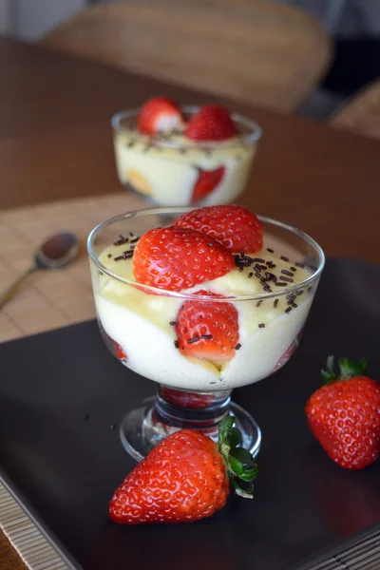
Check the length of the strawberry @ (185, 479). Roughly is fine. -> 6 cm
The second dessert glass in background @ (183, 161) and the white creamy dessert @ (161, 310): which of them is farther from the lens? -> the second dessert glass in background
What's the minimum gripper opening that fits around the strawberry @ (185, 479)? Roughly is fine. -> 4 cm
